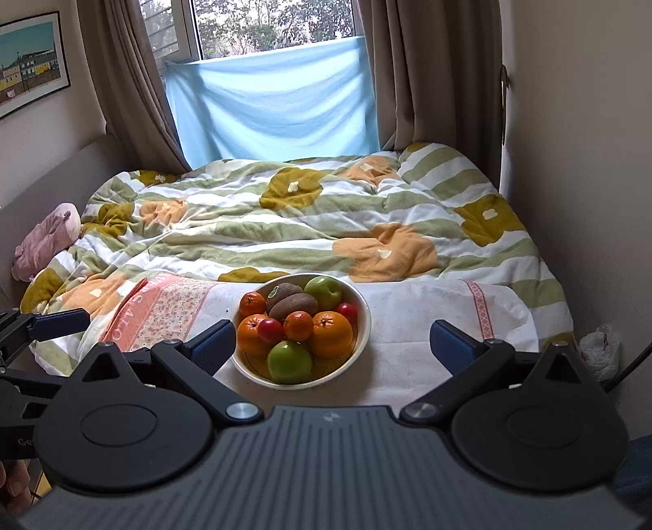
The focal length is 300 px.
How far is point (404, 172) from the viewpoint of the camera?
3.858ft

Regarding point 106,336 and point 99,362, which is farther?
point 106,336

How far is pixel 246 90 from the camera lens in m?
1.415

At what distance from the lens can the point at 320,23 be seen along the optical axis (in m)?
1.194

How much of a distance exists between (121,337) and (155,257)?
60.9cm

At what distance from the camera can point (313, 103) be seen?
1.439m

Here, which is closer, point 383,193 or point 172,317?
point 172,317

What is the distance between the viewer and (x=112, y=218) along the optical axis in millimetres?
1065

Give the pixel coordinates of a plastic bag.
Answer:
(599, 347)

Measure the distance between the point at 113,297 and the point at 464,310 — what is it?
98.2 centimetres

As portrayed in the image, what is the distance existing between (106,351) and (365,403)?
315 millimetres

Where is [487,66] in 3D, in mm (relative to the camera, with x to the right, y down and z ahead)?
(695, -811, 1023)

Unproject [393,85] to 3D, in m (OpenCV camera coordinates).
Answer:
(0.266, -0.688, 1.117)

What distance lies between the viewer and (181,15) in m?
1.136

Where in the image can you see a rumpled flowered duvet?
(310, 228)

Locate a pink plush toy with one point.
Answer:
[49,237]

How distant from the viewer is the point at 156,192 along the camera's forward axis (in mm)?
1268

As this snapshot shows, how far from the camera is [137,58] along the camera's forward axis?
43.70 inches

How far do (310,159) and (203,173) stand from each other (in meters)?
0.565

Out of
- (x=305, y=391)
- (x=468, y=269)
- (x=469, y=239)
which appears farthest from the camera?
(x=469, y=239)
